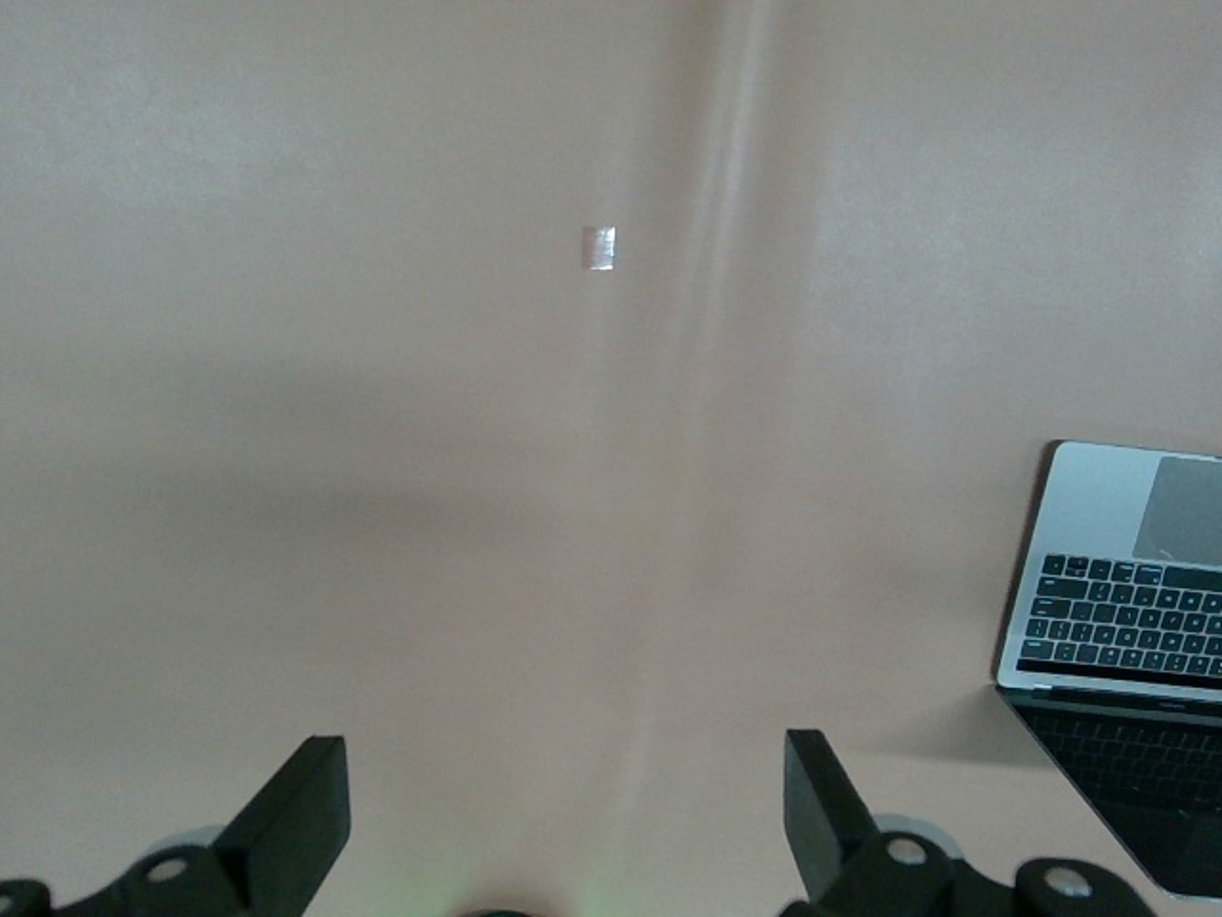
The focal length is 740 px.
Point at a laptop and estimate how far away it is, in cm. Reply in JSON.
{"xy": [1110, 648], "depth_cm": 60.1}
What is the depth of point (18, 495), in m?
0.569
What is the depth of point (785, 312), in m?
0.538
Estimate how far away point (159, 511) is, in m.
0.573
